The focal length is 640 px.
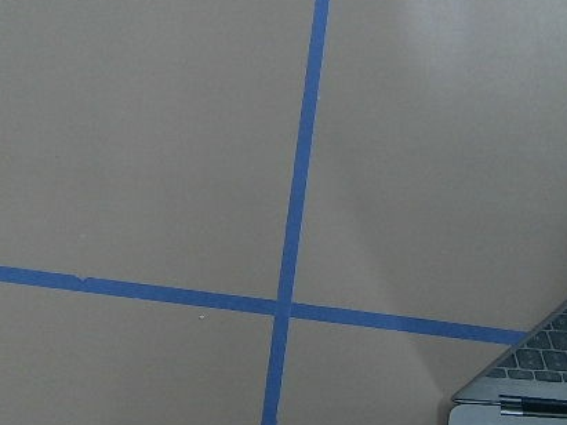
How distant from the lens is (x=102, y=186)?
0.434 metres

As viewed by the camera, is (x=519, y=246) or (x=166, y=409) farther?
(x=519, y=246)

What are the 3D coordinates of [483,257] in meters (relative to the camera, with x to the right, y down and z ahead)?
(0.137, 0.031, 0.435)

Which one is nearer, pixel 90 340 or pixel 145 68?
pixel 90 340

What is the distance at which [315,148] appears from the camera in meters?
0.444

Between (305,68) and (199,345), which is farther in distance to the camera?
(305,68)

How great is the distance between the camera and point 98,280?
423mm

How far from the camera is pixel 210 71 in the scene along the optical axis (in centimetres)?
45.1

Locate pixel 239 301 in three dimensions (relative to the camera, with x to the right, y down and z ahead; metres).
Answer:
(-0.029, 0.059, 0.423)

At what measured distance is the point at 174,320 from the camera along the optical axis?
0.420 meters

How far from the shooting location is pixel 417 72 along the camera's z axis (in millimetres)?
457

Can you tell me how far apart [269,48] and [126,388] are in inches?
9.85

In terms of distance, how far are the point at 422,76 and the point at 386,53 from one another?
0.031m

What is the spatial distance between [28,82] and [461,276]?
12.79 inches

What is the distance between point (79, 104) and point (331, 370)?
24.8 centimetres

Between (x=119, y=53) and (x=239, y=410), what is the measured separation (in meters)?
0.257

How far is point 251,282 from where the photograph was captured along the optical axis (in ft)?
1.398

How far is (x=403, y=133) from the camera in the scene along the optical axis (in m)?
0.449

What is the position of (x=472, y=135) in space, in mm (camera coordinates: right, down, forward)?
(133, -54, 450)

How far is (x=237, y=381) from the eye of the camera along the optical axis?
41.4 centimetres

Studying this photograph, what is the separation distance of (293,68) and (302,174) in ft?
0.253
